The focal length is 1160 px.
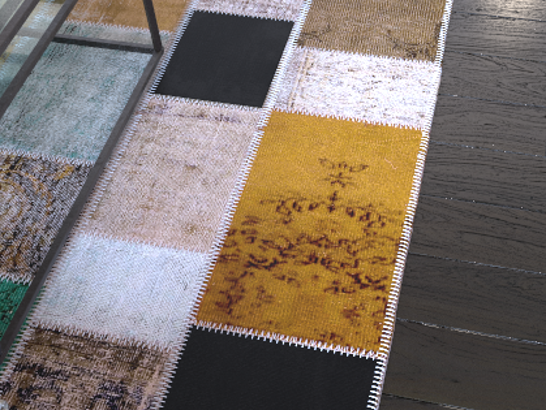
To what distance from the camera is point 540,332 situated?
1.74m

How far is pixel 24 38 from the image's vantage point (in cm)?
197

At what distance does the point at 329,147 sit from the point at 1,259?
2.01ft

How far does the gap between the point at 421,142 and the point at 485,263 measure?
0.31 metres

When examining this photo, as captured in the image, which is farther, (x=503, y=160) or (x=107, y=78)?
(x=107, y=78)

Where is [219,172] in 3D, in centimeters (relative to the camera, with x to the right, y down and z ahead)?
(-9, -6, 200)

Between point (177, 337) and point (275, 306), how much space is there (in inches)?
6.3

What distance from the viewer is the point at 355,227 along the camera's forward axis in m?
1.90

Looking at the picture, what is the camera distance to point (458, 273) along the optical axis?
1835 mm

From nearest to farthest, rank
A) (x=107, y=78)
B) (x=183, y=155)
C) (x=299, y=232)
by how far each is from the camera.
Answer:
(x=299, y=232), (x=183, y=155), (x=107, y=78)

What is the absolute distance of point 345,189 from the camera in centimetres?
197

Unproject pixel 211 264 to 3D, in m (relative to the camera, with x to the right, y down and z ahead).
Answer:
(-0.10, 0.09, 1.82)

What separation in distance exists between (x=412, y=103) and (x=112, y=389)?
86 cm

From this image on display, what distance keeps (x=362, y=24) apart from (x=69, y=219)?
2.70 ft

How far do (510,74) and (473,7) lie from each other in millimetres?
251

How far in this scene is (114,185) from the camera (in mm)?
1966

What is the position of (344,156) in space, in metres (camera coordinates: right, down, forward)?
(0.12, -0.08, 2.04)

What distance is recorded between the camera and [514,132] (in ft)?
6.96

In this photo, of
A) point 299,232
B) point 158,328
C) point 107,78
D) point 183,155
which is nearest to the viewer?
point 158,328

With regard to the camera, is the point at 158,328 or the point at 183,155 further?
the point at 183,155

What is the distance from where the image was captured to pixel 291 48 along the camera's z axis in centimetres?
230

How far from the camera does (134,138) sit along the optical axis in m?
2.07

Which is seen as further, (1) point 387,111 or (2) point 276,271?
(1) point 387,111
